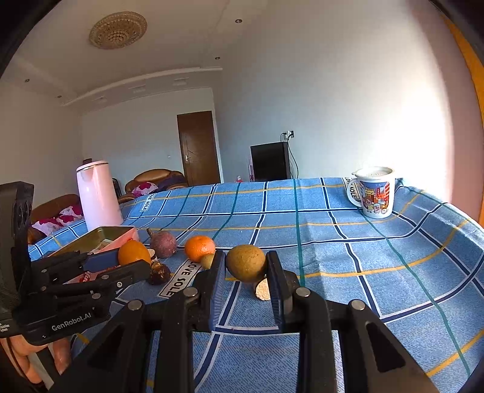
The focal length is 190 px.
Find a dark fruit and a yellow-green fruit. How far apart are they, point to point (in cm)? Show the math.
Dark fruit: pixel (160, 274), depth ≈ 22.0 cm
Yellow-green fruit: pixel (246, 264), depth ≈ 10.9 cm
Offset across the image ≈ 12.6 cm
Depth offset = 22.0 - 10.9 = 11.1 cm
Straight-line distance = √(offset across the image² + depth offset²) = √(12.6² + 11.1²) = 16.8 cm
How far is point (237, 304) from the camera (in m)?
0.181
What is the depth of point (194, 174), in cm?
443.3
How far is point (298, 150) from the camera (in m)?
1.680
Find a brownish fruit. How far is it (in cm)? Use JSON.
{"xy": [162, 240], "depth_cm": 27.8}
